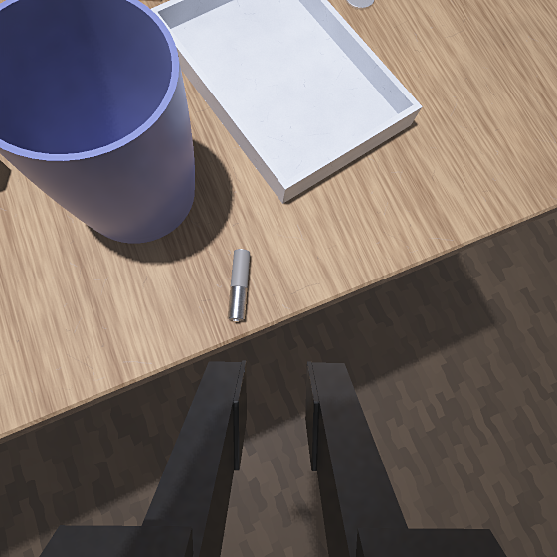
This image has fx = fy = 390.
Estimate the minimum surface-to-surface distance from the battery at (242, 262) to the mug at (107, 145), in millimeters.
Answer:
39
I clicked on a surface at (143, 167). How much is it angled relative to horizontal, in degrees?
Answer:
89
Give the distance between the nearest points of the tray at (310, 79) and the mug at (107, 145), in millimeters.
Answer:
36
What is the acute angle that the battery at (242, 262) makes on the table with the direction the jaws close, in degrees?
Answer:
87
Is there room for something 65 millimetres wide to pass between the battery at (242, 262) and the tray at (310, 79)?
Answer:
No.
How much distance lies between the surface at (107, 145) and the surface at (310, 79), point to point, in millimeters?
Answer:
194
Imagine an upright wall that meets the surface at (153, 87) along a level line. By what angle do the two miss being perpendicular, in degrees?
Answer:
87
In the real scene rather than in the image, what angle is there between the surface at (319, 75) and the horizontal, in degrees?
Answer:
0
